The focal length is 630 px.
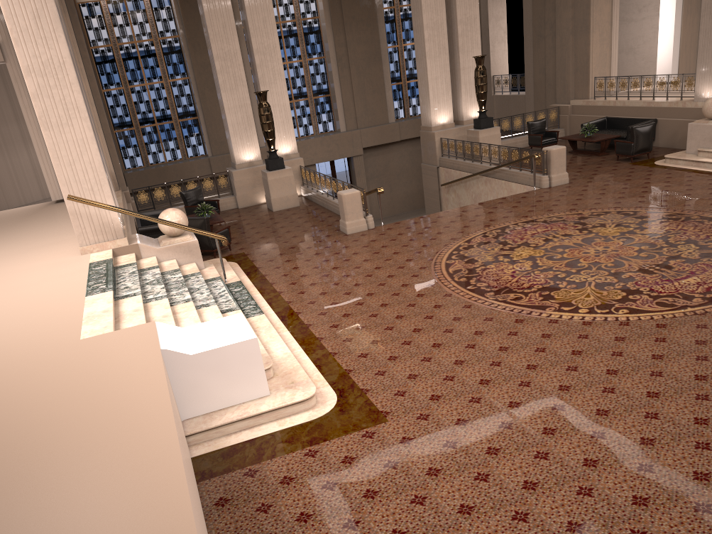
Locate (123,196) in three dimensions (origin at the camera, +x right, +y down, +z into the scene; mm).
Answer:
(-5606, -1681, 15327)

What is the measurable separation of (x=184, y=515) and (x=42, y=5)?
27.4ft

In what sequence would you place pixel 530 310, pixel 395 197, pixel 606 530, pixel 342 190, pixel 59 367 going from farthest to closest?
pixel 395 197 > pixel 342 190 > pixel 530 310 > pixel 59 367 > pixel 606 530

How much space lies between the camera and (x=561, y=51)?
2002 centimetres

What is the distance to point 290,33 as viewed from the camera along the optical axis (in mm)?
23874

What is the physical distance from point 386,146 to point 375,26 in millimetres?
4331

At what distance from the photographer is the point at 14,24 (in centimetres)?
909

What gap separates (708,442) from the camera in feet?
16.2

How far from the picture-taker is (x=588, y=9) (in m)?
18.8

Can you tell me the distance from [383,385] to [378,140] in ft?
63.5

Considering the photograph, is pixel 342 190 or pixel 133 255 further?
pixel 342 190

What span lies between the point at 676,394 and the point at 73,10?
14.9 metres

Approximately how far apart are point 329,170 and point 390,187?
283 cm

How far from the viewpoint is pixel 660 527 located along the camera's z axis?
13.6ft

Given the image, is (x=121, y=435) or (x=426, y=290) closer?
(x=121, y=435)

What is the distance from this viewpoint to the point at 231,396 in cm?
628

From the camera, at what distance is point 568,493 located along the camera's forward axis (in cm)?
458

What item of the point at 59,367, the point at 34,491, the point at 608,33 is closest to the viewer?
the point at 34,491

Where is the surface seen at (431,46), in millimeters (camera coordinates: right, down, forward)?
(2091, -6024, 18081)

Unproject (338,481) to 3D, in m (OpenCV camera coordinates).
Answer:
(-0.15, 1.80, 5.10)

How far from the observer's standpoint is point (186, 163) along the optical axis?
2274 cm

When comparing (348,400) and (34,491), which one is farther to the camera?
(348,400)

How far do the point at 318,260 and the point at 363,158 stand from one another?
14.9m
